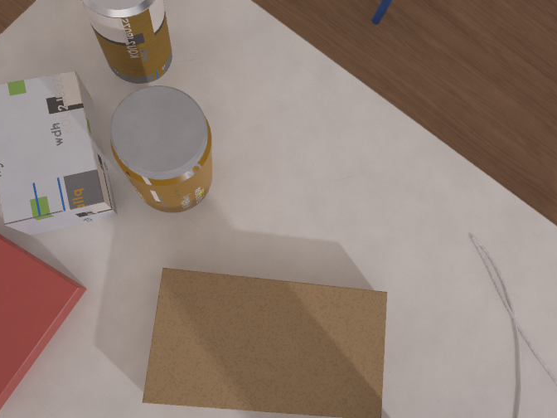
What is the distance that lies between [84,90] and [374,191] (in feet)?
0.99

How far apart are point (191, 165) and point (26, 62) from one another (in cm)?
25.5

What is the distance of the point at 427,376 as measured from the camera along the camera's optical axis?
1.524 feet

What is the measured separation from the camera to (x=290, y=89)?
508 millimetres

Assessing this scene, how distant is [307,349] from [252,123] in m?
0.23

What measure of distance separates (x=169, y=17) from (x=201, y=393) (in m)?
0.38

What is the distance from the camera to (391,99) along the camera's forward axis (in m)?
1.50

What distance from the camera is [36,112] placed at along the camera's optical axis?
40.8cm

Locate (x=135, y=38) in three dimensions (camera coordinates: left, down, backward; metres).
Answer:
(0.122, -0.146, -0.404)

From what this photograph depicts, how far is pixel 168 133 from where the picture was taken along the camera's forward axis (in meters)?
0.34

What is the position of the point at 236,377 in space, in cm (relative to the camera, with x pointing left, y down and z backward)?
(3.6, 14.7, -41.0)

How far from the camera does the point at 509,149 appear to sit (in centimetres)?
152.4

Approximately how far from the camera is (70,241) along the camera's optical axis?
446 millimetres

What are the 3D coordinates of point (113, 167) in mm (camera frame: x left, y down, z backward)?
(163, -41, -466)

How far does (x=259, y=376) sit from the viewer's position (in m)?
0.41

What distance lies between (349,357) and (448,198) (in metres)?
0.20

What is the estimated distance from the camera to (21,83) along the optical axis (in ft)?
1.35

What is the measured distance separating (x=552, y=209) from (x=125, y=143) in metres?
1.53
